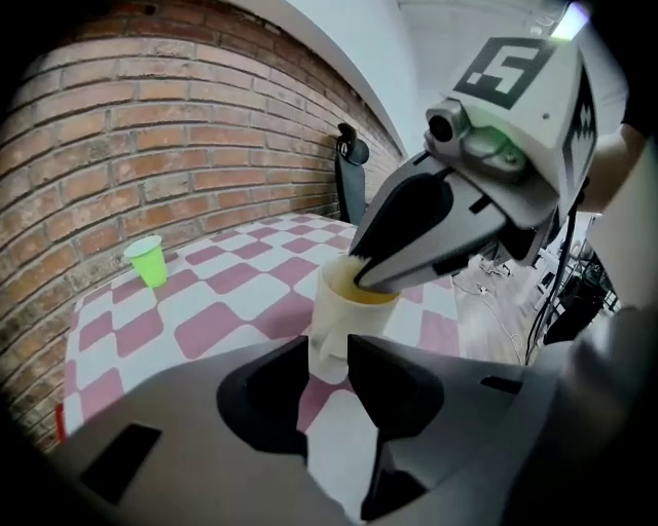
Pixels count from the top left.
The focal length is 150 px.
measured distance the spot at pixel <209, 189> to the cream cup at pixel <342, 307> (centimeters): 46
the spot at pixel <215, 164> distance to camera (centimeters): 32
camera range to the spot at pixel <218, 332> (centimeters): 17
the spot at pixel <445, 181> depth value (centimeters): 8
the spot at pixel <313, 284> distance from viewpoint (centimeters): 27
